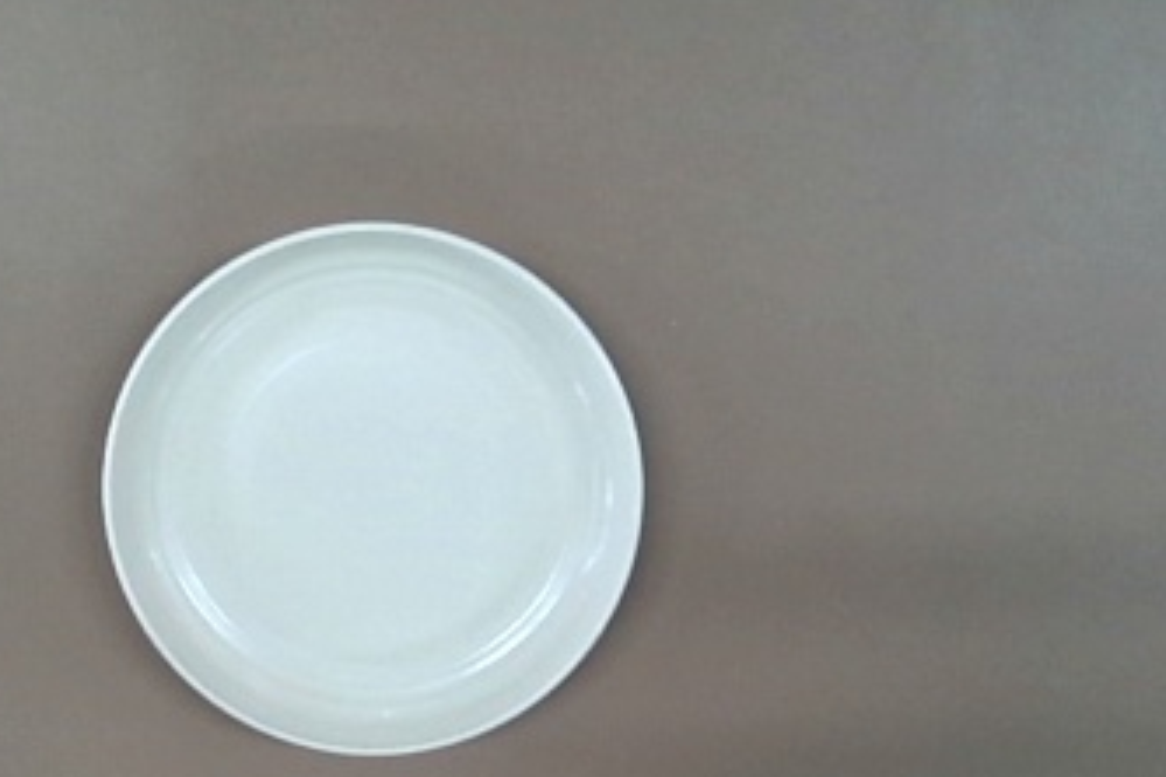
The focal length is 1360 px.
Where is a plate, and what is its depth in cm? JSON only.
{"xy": [376, 470], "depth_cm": 51.6}
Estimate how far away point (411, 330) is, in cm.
50.3
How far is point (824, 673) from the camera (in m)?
0.54
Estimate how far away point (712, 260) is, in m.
0.50
